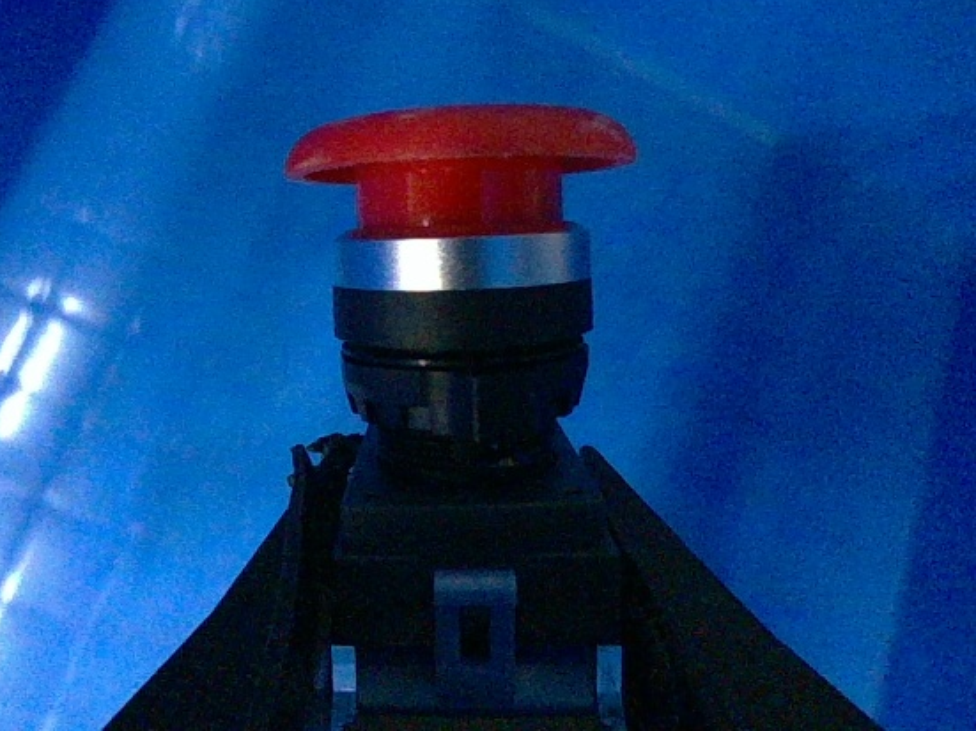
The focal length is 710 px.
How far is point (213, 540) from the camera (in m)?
0.193
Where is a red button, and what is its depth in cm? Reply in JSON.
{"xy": [454, 169], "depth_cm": 7.7}
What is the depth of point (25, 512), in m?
0.186
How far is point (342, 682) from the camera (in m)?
0.074
